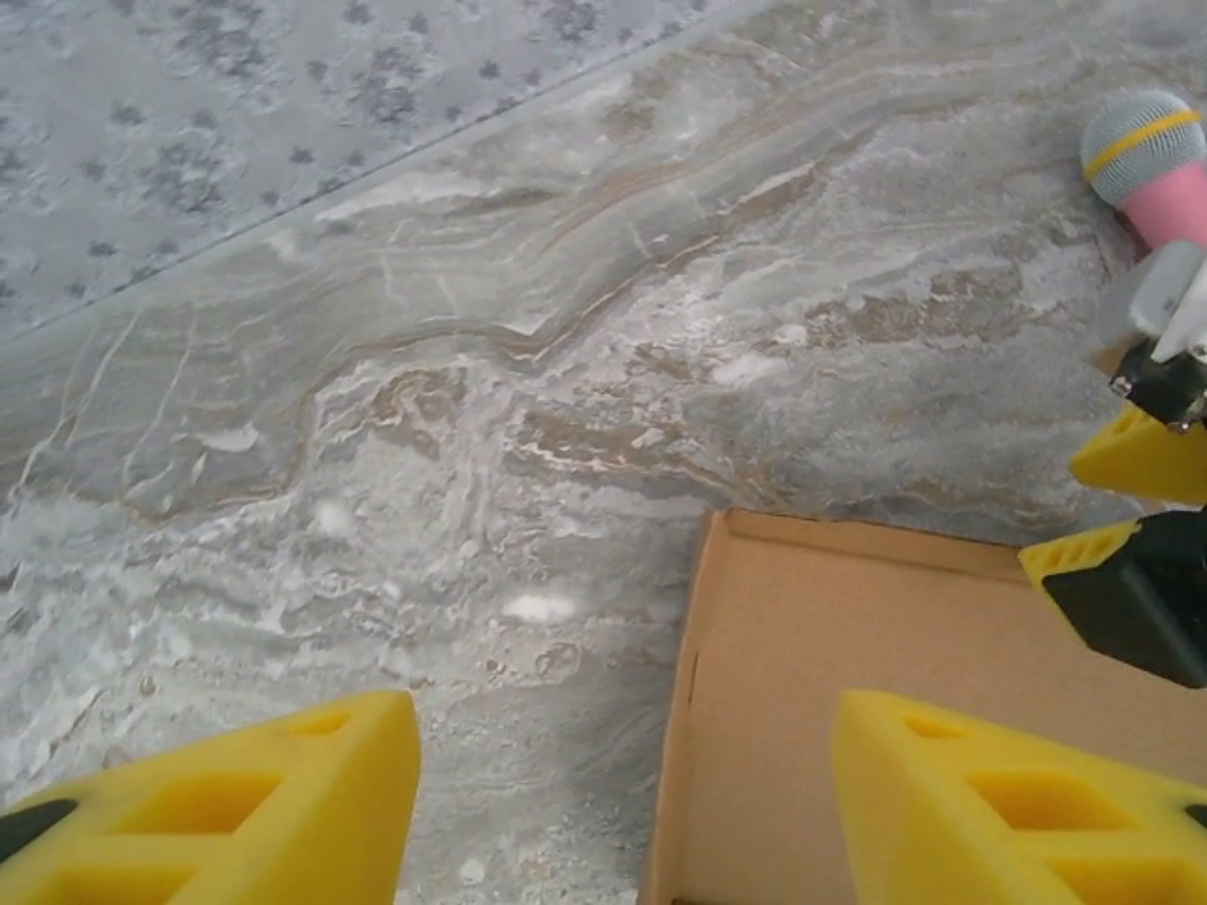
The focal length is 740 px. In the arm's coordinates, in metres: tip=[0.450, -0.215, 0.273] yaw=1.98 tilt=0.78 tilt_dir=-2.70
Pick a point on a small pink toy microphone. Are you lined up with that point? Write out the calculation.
Small pink toy microphone: at (1141, 146)
Where the gripper would land if it went straight down: (638, 718)
Offset right in the image ≈ 0.251 m
Offset up in the image ≈ 0.267 m
Image right, in the arm's axes = (cos(yaw), sin(yaw)) = (cos(1.98), sin(1.98)) = (-0.398, 0.917)
Image up, in the arm's axes = (-sin(yaw), cos(yaw)) = (-0.917, -0.398)
Move = offset right × image right + offset up × image up = 0.251 × (-0.398, 0.917) + 0.267 × (-0.917, -0.398) = (-0.345, 0.124) m
Goal = tip + move = (0.450, -0.215) + (-0.345, 0.124) = (0.105, -0.091) m
Length of the move = √((-0.345)² + 0.124²) = 0.367 m
Lined up (within 0.02 m)? 0.367 ≥ 0.02, so no
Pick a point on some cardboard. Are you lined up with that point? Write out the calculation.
Cardboard: at (811, 611)
Where the gripper would land if it went straight down: (638, 718)
Offset right in the image ≈ 0.080 m
Offset up in the image ≈ 0.046 m
Image right, in the arm's axes = (cos(yaw), sin(yaw)) = (cos(1.98), sin(1.98)) = (-0.398, 0.917)
Image up, in the arm's axes = (-sin(yaw), cos(yaw)) = (-0.917, -0.398)
Move = offset right × image right + offset up × image up = 0.080 × (-0.398, 0.917) + 0.046 × (-0.917, -0.398) = (-0.074, 0.055) m
Goal = tip + move = (0.450, -0.215) + (-0.074, 0.055) = (0.376, -0.160) m
Length of the move = √((-0.074)² + 0.055²) = 0.092 m
Lined up (within 0.02 m)? 0.092 ≥ 0.02, so no
